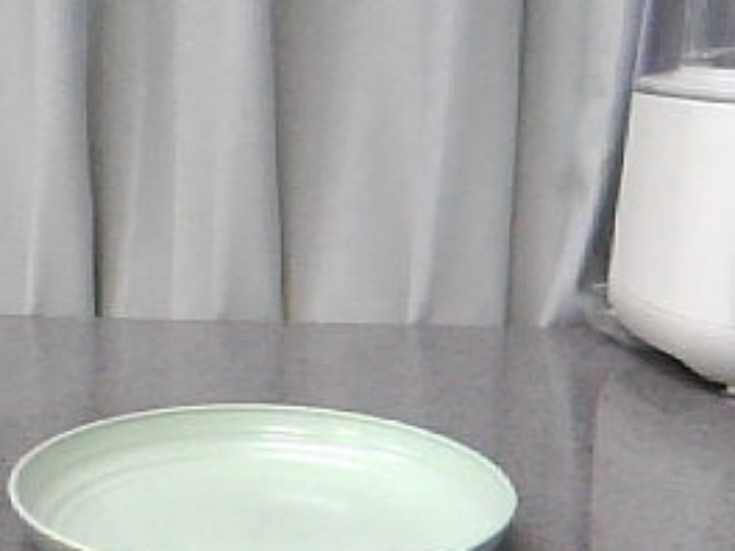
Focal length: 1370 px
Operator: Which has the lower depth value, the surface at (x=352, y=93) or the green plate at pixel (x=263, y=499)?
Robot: The green plate at pixel (x=263, y=499)
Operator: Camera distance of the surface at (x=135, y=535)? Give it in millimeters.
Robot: 533 mm
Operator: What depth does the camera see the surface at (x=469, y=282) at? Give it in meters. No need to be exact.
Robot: 0.96 m
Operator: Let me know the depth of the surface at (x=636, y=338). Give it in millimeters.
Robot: 918 mm
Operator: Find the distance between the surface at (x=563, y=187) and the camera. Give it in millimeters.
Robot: 957 mm
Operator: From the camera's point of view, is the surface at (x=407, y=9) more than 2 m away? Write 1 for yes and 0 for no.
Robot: 0
